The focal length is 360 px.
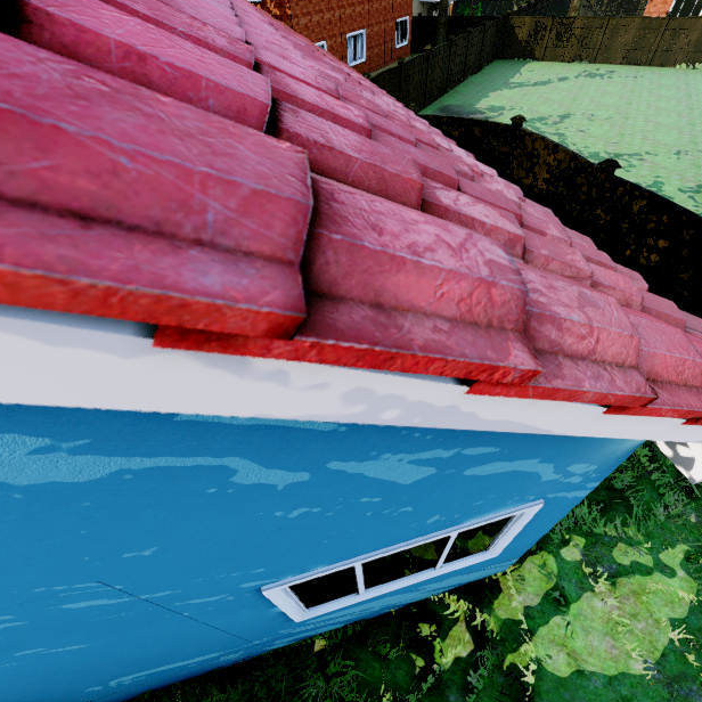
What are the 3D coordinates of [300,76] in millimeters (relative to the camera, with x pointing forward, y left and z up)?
(1756, 244, 1327)

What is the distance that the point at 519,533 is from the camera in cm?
325

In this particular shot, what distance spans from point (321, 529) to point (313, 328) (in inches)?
65.9

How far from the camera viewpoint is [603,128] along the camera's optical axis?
52.1 feet

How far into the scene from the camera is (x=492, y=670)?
417 cm

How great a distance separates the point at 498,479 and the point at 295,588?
1.71 m

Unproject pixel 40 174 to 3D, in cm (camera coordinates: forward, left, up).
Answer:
(37, 31, 18)

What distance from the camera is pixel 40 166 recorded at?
1.21 ft

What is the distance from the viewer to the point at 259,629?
10.7 ft

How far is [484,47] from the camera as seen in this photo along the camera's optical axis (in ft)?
79.0

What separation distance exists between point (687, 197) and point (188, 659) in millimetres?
16446

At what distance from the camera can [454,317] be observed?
65 centimetres

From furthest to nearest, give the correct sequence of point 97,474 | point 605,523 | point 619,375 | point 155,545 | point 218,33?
point 605,523 → point 155,545 → point 218,33 → point 97,474 → point 619,375

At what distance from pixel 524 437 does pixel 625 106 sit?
24119 mm

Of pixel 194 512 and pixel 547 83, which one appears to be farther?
pixel 547 83

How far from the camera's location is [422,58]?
56.3 feet

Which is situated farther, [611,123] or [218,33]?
[611,123]

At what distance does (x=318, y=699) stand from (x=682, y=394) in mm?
4865

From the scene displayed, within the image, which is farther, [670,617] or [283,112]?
[670,617]

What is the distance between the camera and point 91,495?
1.13 metres

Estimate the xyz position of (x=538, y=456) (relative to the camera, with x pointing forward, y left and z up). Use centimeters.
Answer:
(193, -100, -56)

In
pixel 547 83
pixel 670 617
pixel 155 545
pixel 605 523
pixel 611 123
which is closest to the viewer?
pixel 155 545

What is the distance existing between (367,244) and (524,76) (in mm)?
30190
